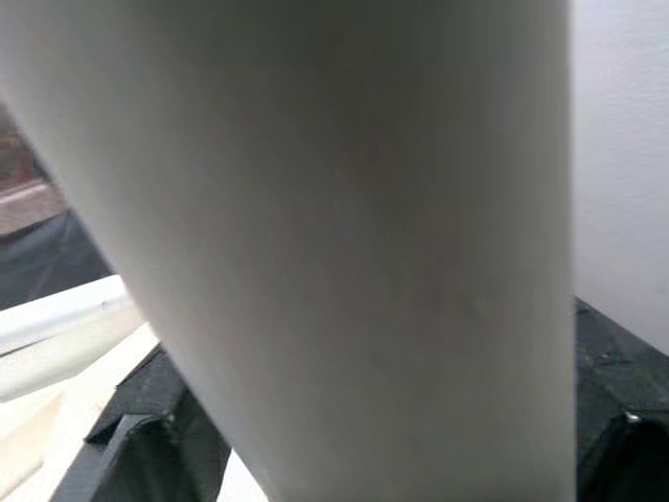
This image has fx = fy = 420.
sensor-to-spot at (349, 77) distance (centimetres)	3.7
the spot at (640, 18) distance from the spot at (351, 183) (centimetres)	22.9
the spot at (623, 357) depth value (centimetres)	6.4
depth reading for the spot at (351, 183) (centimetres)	4.1
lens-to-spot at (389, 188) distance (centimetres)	4.1
